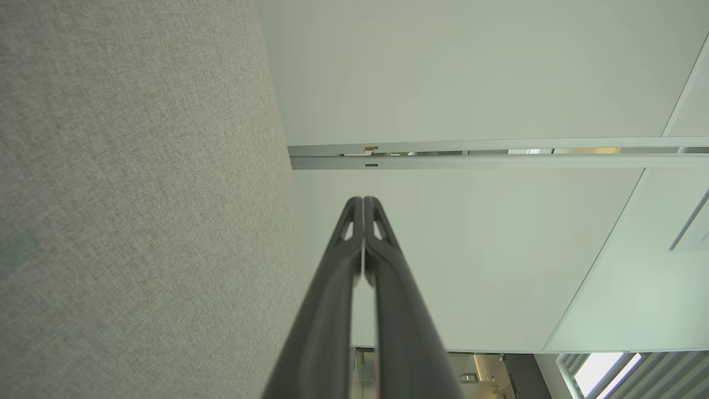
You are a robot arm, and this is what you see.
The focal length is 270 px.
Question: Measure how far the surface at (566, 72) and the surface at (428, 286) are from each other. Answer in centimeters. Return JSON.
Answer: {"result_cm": 78.8}

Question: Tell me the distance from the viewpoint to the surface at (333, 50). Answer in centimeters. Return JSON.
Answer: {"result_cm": 61.8}

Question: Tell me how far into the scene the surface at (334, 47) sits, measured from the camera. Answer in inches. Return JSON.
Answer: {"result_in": 24.2}

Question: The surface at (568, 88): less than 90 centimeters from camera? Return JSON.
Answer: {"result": true}

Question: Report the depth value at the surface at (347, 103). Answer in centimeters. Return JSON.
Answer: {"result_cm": 68.0}

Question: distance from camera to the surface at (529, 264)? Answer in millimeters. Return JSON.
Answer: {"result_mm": 929}

